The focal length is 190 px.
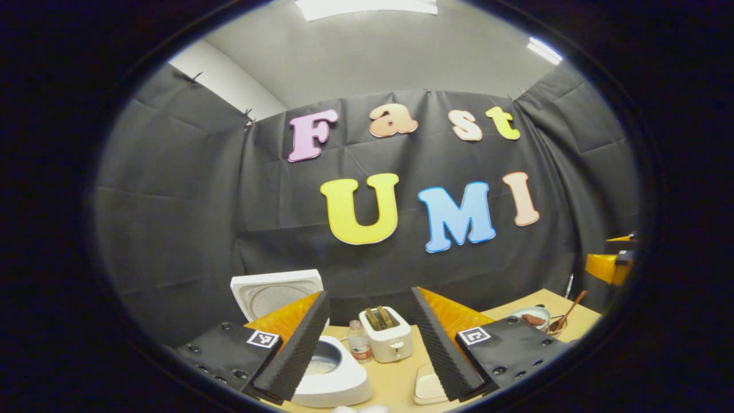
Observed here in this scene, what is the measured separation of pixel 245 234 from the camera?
2.736 feet

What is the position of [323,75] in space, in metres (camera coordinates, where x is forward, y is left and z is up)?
(1.671, 0.543, 1.905)

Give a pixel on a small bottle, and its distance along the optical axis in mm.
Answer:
(358, 346), 424 mm

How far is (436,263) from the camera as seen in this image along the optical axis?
2.456ft

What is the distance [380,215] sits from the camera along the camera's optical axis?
810mm

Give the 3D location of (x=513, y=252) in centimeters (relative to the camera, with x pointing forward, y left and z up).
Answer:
(69.6, -76.3, -25.5)

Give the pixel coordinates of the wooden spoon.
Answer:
(569,312)

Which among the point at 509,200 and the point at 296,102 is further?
the point at 296,102

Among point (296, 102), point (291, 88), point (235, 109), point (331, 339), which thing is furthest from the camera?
point (296, 102)

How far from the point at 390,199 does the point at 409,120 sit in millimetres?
526

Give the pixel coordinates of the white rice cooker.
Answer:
(338, 376)

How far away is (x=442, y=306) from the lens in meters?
0.104

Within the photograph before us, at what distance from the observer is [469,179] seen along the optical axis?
0.790 meters

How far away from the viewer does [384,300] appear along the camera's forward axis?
75.3 centimetres

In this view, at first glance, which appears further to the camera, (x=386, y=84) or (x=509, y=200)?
(x=386, y=84)

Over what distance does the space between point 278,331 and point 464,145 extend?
3.445 ft

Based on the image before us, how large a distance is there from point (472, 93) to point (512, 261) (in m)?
1.249

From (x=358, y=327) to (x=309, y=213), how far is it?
23.74 inches

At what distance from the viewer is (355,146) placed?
891 millimetres

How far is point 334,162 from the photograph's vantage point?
2.908 ft

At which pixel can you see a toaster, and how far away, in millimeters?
(390,339), 411 millimeters
